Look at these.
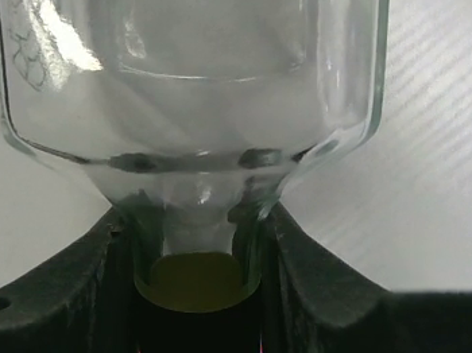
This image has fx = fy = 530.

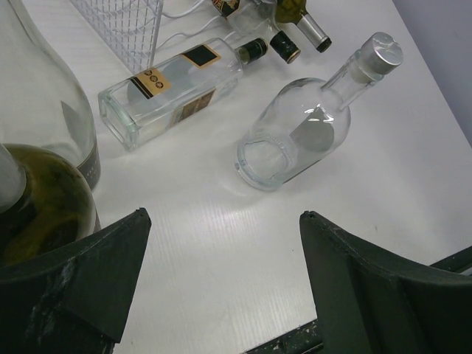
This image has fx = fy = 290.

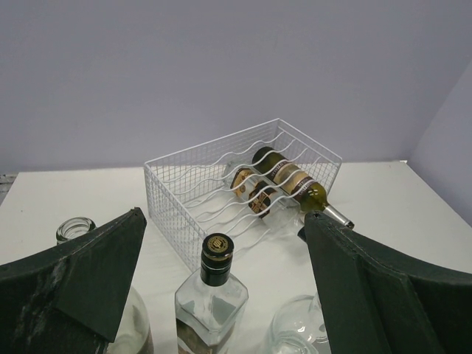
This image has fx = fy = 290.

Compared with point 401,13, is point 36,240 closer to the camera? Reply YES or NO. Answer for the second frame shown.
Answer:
YES.
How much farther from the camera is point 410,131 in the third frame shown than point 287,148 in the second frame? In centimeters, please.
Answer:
55.0 cm.
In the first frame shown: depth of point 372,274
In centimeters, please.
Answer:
Roughly 16.2 cm.
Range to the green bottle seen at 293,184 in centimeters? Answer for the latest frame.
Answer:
Roughly 67.1 cm.
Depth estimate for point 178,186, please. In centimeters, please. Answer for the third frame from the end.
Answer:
Roughly 11.5 cm.
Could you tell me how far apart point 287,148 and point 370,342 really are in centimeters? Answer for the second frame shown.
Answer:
Roughly 25.9 cm.
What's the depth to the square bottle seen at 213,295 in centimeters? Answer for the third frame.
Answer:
Roughly 28.7 cm.
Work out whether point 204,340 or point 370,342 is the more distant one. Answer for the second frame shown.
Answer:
Point 204,340.
